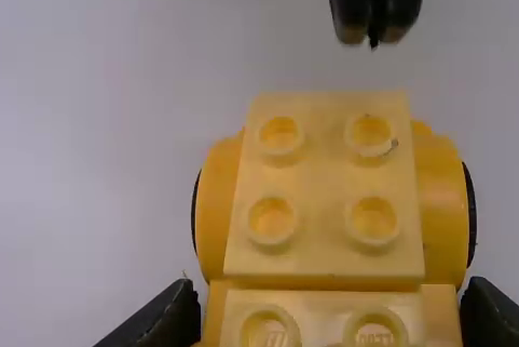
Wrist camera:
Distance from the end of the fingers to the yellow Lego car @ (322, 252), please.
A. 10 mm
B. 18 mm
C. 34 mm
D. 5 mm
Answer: C
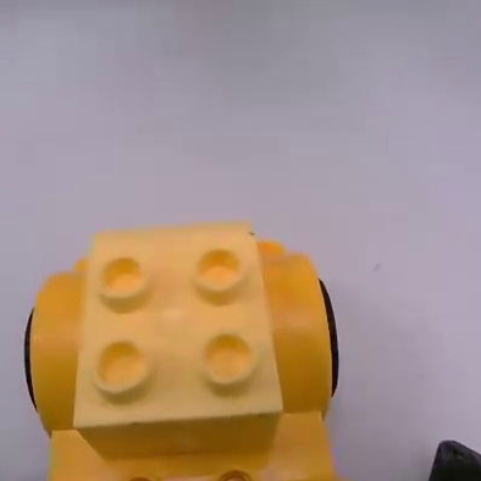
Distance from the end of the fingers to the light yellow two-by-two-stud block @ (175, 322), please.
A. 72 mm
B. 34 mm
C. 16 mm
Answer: B
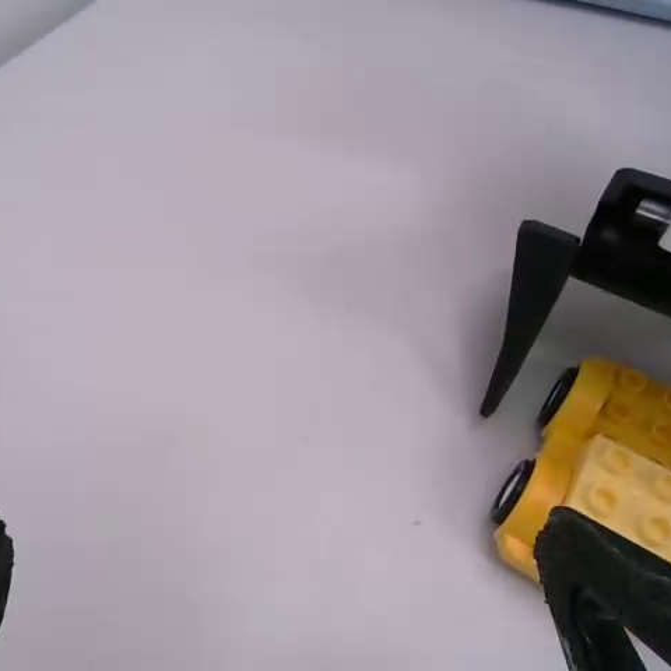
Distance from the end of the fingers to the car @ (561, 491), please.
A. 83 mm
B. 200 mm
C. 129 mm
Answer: C
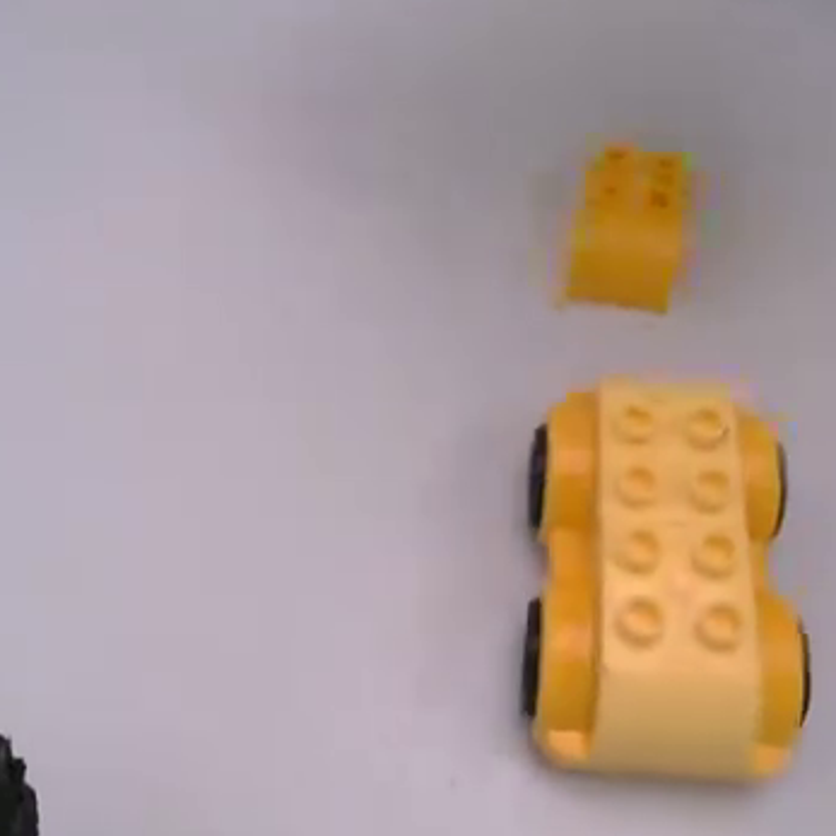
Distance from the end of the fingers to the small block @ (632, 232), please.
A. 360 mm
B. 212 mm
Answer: B
